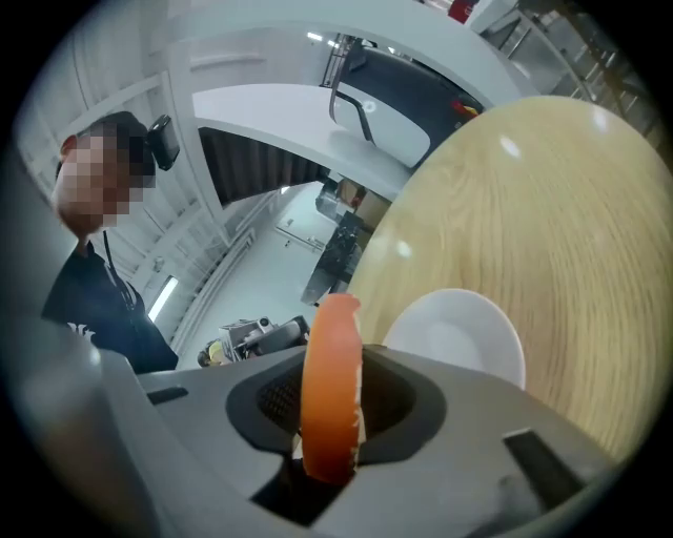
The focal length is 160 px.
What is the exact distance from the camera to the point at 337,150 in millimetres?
1010

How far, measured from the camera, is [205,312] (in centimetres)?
258.5

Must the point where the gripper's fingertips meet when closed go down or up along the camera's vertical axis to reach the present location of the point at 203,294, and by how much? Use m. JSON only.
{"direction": "down", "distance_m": 0.402}

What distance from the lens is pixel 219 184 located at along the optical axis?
1.77 meters

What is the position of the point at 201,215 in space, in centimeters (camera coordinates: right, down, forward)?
(-187.7, -76.0, 177.7)

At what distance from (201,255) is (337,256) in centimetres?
282.1

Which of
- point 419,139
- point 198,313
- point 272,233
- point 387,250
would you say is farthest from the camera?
point 272,233

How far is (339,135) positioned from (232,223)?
2.43m

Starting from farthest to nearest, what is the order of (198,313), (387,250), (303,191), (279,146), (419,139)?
(303,191) → (198,313) → (279,146) → (419,139) → (387,250)

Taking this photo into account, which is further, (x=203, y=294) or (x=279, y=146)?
(x=203, y=294)

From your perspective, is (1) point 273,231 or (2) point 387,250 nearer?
(2) point 387,250

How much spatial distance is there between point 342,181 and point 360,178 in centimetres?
57.1

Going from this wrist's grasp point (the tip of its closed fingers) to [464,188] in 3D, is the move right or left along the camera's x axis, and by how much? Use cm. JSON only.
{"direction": "right", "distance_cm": 17.4}

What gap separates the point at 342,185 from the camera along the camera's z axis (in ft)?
5.13

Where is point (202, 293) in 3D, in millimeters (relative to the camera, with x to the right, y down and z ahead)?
(-2473, 436, 2441)

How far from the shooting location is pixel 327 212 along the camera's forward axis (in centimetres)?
242.1

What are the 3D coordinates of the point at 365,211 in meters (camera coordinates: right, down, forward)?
(0.221, -0.438, 1.140)

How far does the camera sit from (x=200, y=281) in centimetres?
258.1

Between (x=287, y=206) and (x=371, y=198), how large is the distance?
135.10 inches

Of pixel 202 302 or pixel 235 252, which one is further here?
pixel 235 252

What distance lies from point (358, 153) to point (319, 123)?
0.55m

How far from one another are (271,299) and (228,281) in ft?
3.29

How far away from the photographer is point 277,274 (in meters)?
3.28

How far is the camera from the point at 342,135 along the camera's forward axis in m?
1.15

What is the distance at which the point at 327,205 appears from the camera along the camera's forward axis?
7.625ft

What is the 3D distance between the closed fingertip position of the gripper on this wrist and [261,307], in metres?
3.28

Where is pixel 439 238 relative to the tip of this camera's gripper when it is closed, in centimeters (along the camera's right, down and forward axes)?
(14.1, -9.5, 7.8)
